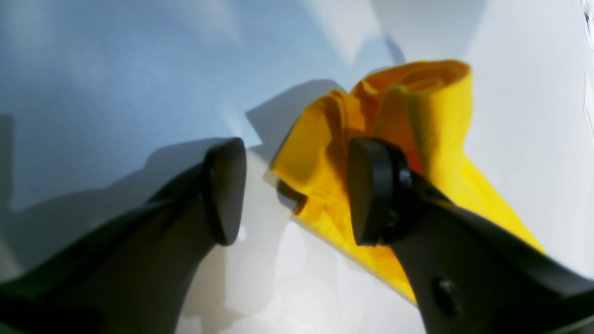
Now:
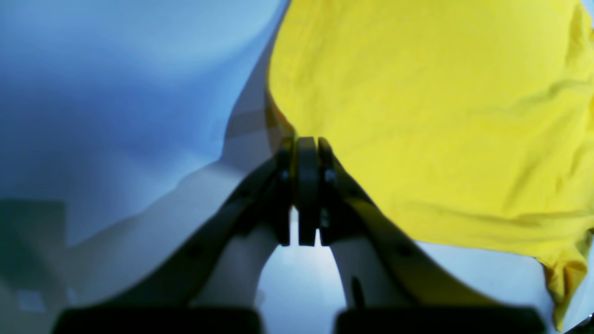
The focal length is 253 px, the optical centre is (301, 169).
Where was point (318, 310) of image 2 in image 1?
out of view
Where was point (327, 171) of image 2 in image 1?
on the gripper
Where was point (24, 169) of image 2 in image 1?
out of view
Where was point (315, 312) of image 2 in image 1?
out of view
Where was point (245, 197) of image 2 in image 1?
on the gripper
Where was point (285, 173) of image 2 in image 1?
on the gripper
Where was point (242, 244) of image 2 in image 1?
on the gripper
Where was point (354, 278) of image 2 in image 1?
on the gripper
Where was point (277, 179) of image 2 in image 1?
on the gripper
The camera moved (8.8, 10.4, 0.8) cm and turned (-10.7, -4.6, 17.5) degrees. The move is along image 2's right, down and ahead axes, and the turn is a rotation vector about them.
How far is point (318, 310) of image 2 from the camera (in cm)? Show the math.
Match in image 1: out of view, so can't triangulate
Depth by eye ≈ 19.9 cm
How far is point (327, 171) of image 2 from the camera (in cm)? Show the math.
Match in image 1: it moves with the camera, so can't triangulate
Depth by eye ≈ 9.5 cm
